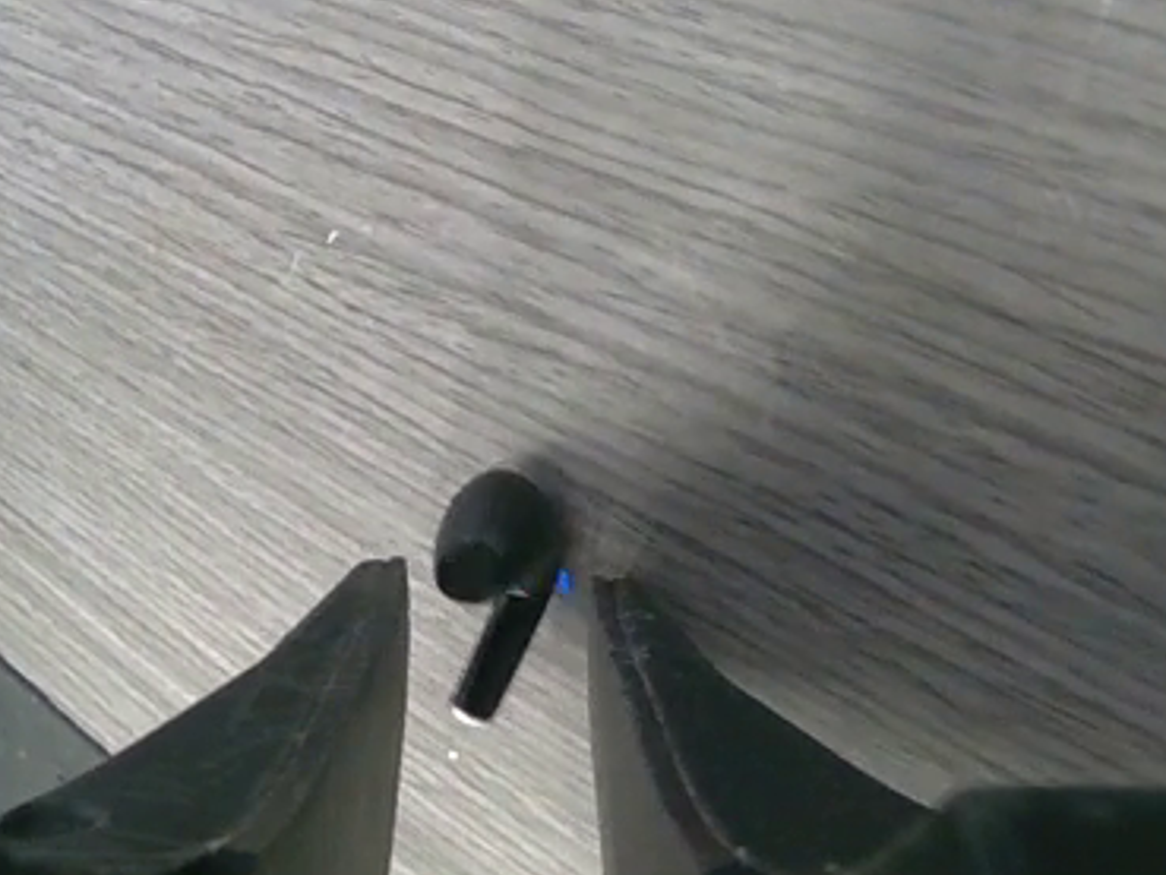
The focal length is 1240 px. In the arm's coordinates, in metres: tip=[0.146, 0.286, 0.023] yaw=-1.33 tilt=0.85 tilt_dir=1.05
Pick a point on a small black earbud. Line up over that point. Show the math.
Small black earbud: pixel (500, 544)
Going straight down, the gripper lands at: (513, 604)
Gap right in the picture ≈ 0.002 m
Gap up in the picture ≈ 0.010 m
Picture right, in the arm's axes = (cos(yaw), sin(yaw)) = (cos(-1.33), sin(-1.33)) = (0.238, -0.971)
Picture up, in the arm's axes = (-sin(yaw), cos(yaw)) = (0.971, 0.238)
Move = gap right × picture right + gap up × picture up = 0.002 × (0.238, -0.971) + 0.010 × (0.971, 0.238) = (0.010, 0.000) m
New position = tip + move = (0.146, 0.286) + (0.010, 0.000) = (0.156, 0.286) m
Length of the move = √(0.010² + 0.000²) = 0.010 m
Lined up already (within 0.02 m)? 0.010 < 0.02, so yes
